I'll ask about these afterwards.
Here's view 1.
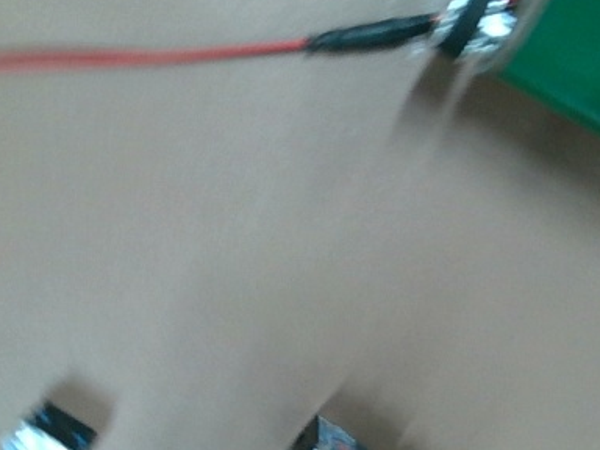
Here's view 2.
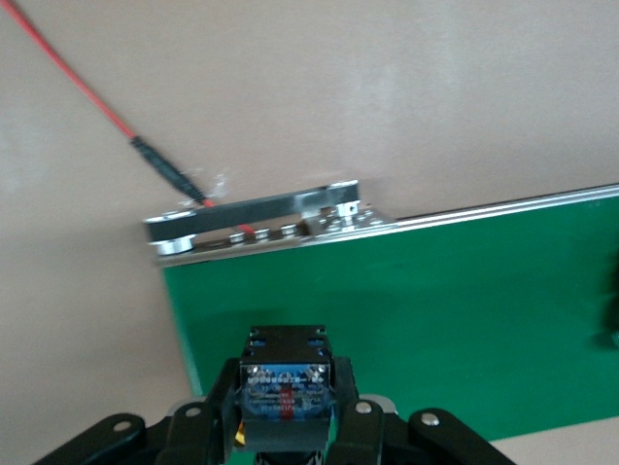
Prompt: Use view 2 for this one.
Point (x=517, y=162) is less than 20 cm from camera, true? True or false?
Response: false

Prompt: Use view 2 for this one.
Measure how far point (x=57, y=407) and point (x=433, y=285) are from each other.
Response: around 29.2 cm

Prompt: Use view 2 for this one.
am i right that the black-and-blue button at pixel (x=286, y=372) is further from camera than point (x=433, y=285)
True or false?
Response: false

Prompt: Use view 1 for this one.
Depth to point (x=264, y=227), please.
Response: around 29.8 cm

